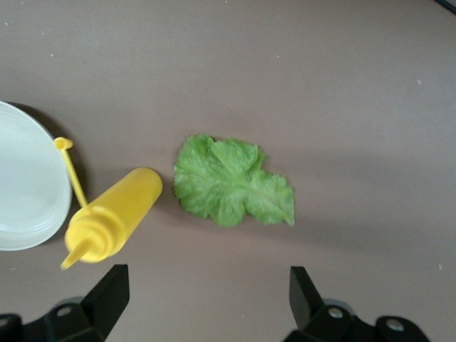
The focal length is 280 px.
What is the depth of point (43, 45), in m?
0.322
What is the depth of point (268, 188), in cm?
34.5
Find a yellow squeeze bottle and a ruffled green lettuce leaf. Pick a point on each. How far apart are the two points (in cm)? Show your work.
Yellow squeeze bottle: pixel (114, 217), depth ≈ 22.8 cm
Ruffled green lettuce leaf: pixel (232, 182), depth ≈ 34.4 cm
Difference in the image plane ≈ 10.2 cm
Depth difference = 34.4 − 22.8 = 11.6 cm
Total distance = √(difference in the image plane² + depth difference²) = √(10.2² + 11.6²) = 15.4 cm
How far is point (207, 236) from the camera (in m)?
0.377
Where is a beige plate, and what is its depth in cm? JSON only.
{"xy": [25, 185], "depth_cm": 36.2}
